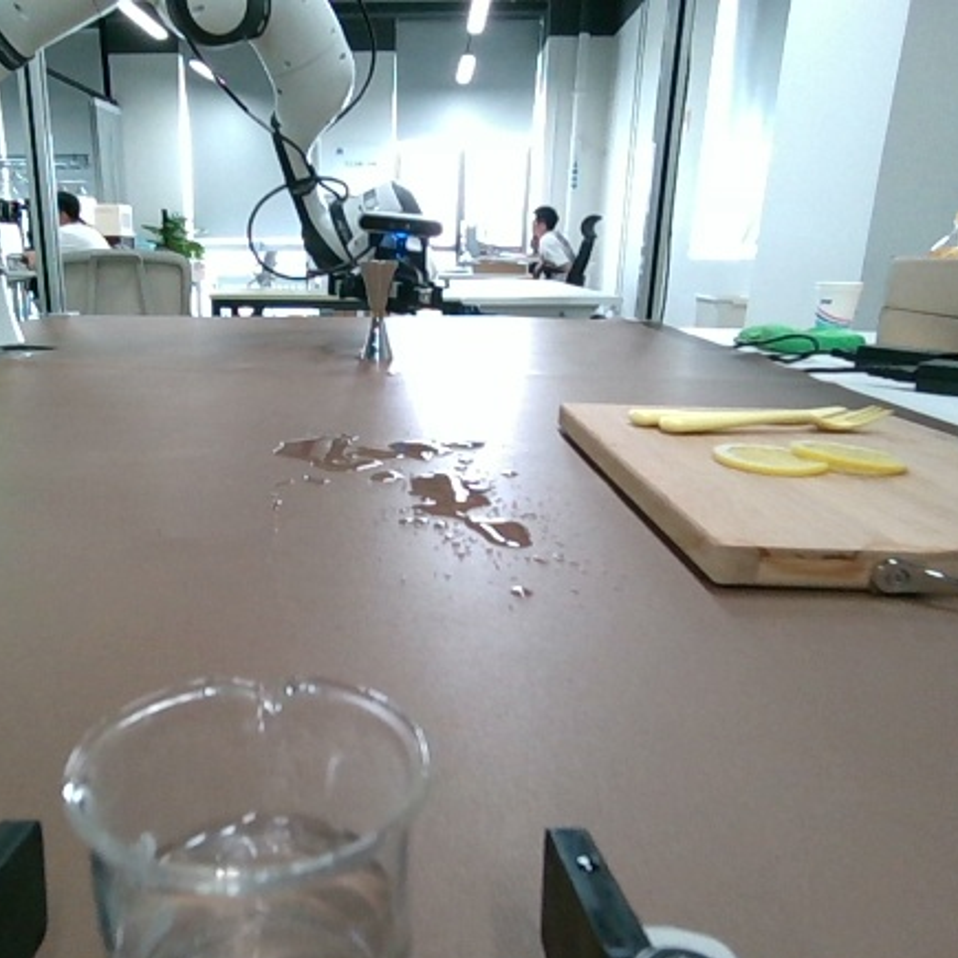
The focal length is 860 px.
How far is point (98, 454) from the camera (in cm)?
54.7
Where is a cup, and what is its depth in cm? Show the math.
Location: (243, 813)
Endpoints: (93, 867), (406, 867)
Size in pixels = 406 - 93 = 313 px
True size ≈ 6.6 cm
Depth = focal length * true size / size in pixels = 860 * 6.6 / 313 = 18.1 cm
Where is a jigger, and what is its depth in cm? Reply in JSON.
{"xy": [379, 274], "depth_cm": 98.7}
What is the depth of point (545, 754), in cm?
22.5
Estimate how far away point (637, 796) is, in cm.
20.7
